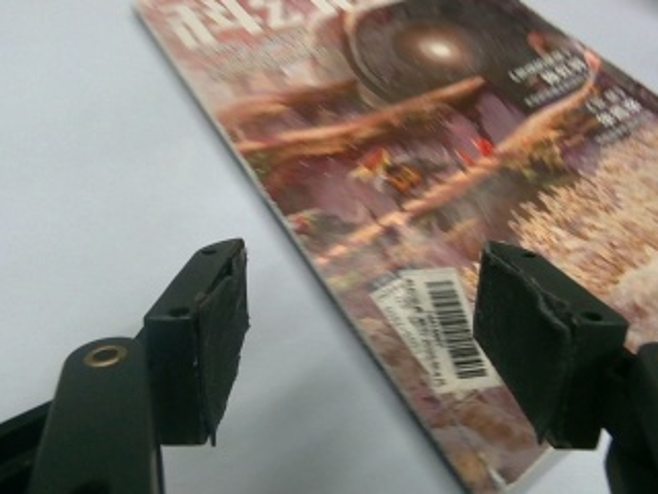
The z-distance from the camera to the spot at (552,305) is 3.0 inches.
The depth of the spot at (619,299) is 5.6 inches.
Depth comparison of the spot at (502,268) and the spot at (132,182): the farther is the spot at (132,182).
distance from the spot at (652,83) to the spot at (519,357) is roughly 8.6 inches
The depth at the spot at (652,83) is 9.0 inches.
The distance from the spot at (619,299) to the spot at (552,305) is 3.4 inches.
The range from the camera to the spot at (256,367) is 4.9 inches.
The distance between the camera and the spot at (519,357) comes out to 3.3 inches.
